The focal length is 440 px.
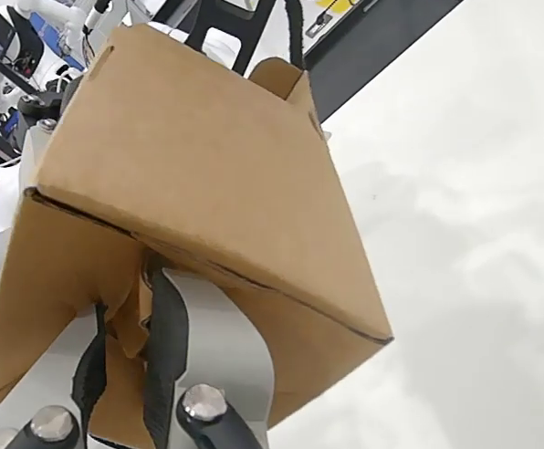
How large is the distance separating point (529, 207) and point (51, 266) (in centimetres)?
32.9

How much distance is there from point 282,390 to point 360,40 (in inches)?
42.42

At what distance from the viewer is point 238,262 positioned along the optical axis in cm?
11.2

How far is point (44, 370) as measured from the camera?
0.084 metres

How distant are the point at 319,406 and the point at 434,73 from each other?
337mm

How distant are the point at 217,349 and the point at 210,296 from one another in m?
0.017

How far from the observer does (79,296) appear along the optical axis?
11.1 centimetres

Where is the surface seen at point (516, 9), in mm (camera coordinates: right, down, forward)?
(212, -188, 473)

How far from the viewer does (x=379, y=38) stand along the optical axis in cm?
105.4

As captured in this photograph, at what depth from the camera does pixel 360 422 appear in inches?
12.40

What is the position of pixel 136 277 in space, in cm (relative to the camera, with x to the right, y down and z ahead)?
(-3.6, 1.5, 11.4)

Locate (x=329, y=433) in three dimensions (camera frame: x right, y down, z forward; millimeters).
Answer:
(41, 150, 321)

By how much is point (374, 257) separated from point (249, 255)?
299 millimetres

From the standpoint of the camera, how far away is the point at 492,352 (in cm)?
30.0

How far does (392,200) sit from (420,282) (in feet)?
0.302

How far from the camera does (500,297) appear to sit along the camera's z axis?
319 mm

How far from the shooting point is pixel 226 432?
0.076 metres

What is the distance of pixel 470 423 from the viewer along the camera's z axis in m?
0.280
